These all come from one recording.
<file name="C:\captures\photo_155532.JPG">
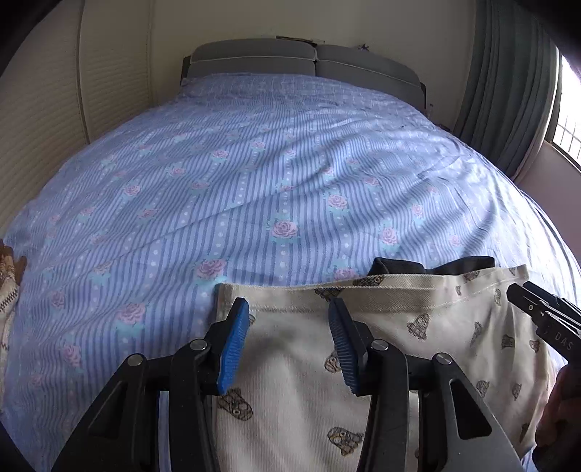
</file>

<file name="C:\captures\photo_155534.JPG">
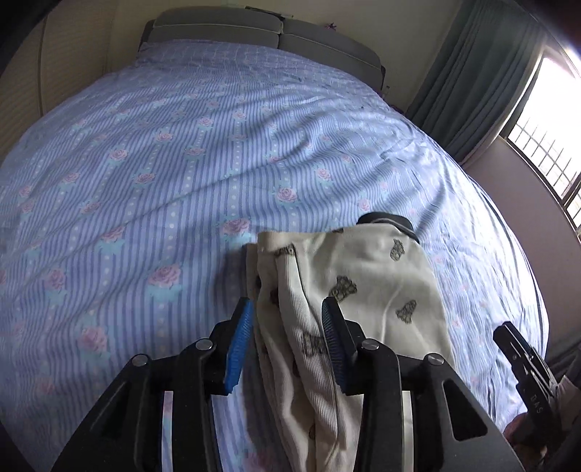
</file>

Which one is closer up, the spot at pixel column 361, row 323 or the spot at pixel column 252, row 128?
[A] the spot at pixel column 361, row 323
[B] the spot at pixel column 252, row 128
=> [A]
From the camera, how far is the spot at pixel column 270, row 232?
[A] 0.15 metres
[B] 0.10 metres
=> [A]
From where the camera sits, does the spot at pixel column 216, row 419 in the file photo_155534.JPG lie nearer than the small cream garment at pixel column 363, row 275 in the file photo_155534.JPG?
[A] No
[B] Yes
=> [B]
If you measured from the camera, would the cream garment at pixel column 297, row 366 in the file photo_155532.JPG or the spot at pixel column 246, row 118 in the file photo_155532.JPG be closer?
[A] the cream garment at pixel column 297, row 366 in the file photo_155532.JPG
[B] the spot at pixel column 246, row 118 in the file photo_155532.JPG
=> [A]
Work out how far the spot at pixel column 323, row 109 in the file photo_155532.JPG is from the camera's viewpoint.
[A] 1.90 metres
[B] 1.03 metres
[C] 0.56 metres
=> [C]
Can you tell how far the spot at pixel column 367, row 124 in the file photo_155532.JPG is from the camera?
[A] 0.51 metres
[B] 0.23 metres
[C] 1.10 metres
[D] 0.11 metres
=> [A]
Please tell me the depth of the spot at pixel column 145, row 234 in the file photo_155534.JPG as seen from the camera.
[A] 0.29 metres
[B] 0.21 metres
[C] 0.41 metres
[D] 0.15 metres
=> [D]
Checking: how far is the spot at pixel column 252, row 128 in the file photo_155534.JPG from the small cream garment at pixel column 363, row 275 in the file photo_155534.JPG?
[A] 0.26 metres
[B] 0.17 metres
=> [A]
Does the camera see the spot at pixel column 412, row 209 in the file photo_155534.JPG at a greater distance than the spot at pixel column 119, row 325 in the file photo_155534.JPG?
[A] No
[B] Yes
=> [B]
